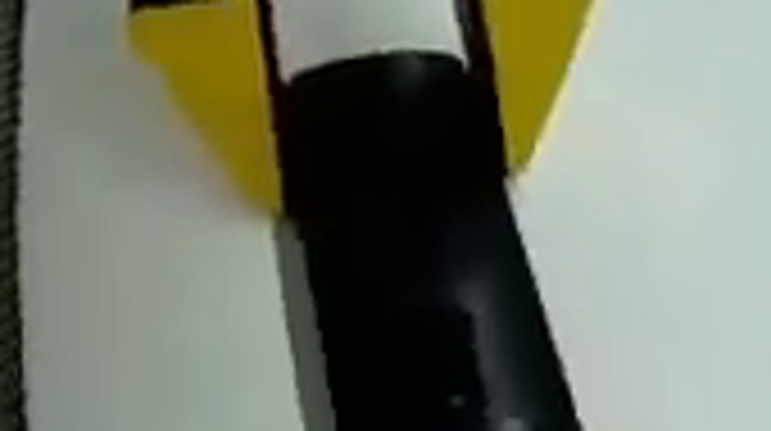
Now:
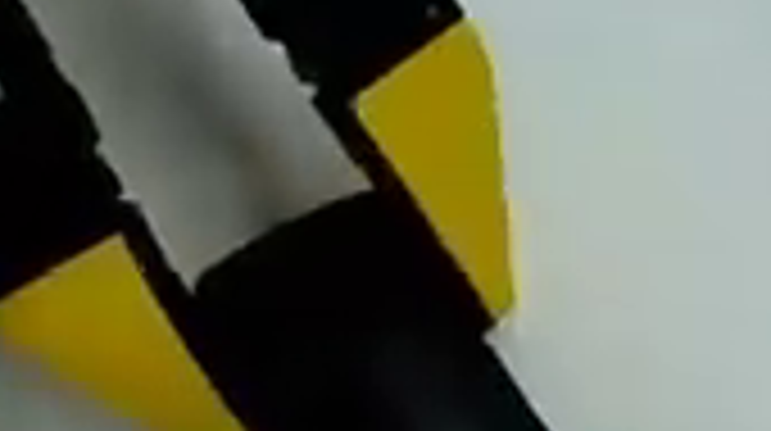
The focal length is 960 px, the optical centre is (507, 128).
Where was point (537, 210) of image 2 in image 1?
[588, 88]
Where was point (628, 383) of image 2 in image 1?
[628, 230]
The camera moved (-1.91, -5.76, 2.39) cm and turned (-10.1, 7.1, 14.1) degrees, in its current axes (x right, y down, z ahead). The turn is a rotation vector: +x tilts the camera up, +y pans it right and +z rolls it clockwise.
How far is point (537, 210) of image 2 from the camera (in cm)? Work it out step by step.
Same point in image 1: (588, 88)
Lens distortion: small
With the camera's turn undone = (588, 88) rotated by (10.1, -7.1, -14.1) degrees = (437, -87)
Parallax in y = -87 - 210 = -297 px
Pixels from centre = -87 - 128 = -215 px
Depth = (focal length * move down - pixels from centre * move ahead) / parallax = (960 * (-5.76) - (-215) * 2.39) / (-297) = (-5529.6 - (-513.85)) / (-297) = -5015.75 / (-297) = 16.9 cm
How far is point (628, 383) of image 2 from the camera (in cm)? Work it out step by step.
Same point in image 1: (628, 230)
Lens distortion: too large to triangulate
Depth by eye ~ 15.4 cm
